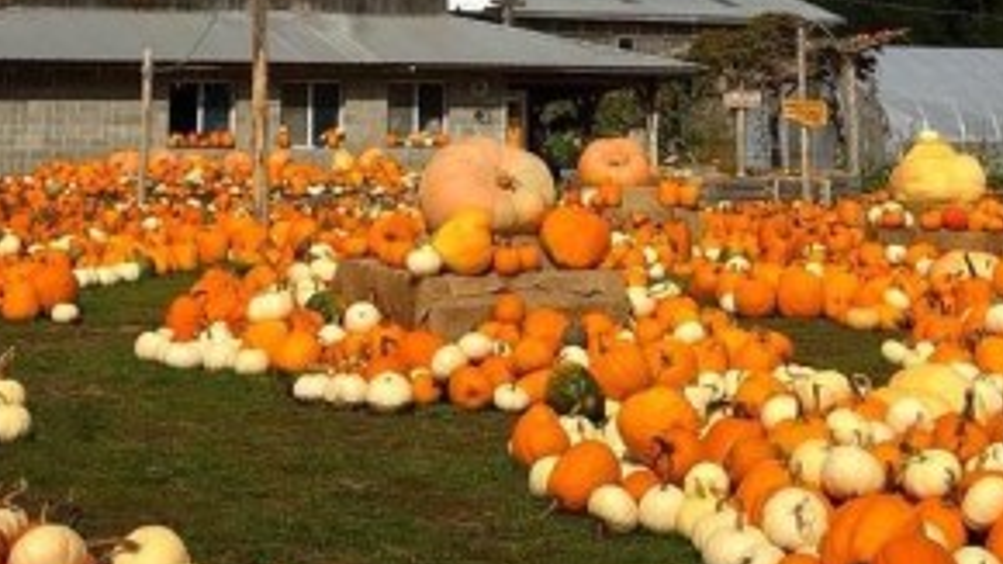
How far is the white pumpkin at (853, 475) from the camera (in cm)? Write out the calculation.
Endpoints: (819, 471), (887, 471)
Actual span ≈ 24.4 cm
Span in the image = 887 − 819 = 68 px
Focal length ≈ 1590 px
Distance = focal length × actual span / span in the image = 1590 × 24.4 / 68 = 570.5 cm
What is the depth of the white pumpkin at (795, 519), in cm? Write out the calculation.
Endpoints: (759, 520), (829, 520)
Actual span ≈ 24.0 cm
Span in the image = 829 − 759 = 70 px
Distance = focal length × actual span / span in the image = 1590 × 24.0 / 70 = 545.1 cm
